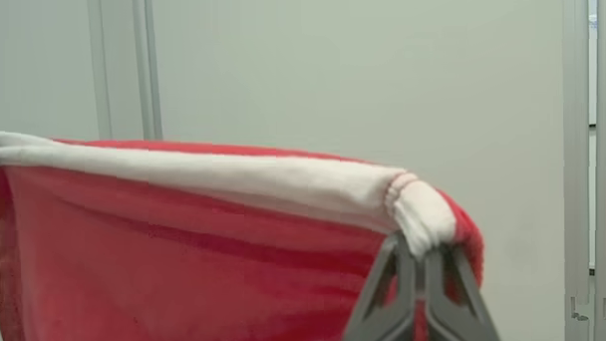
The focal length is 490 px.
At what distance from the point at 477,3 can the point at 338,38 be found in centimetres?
24.7

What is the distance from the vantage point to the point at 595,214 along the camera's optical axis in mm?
631

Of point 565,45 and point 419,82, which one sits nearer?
point 565,45

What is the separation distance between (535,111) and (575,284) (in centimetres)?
25.9

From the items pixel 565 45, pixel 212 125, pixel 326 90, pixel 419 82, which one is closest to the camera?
pixel 565 45

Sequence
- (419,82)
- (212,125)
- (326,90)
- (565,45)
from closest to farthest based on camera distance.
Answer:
(565,45)
(419,82)
(326,90)
(212,125)

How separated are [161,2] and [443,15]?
617 mm

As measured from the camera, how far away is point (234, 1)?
98.1cm

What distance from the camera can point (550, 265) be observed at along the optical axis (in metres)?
0.663

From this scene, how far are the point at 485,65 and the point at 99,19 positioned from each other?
87.1 centimetres

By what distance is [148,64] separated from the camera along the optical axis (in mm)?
1123

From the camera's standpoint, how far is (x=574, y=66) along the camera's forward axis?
2.020 ft

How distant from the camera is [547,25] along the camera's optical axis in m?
0.634

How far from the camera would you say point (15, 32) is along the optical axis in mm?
1071

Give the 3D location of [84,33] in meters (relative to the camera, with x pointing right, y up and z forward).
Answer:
(-0.456, 0.289, 1.168)

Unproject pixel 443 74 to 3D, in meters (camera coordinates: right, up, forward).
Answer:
(0.215, 0.149, 0.743)

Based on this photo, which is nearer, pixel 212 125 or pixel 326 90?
pixel 326 90

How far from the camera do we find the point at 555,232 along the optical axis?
662 mm

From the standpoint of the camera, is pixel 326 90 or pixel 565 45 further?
pixel 326 90

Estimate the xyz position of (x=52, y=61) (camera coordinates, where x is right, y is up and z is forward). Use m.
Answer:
(-0.497, 0.217, 1.114)

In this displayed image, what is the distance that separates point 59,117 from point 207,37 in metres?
0.351

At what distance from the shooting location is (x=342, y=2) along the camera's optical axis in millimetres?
841

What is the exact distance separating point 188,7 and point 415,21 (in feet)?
1.617
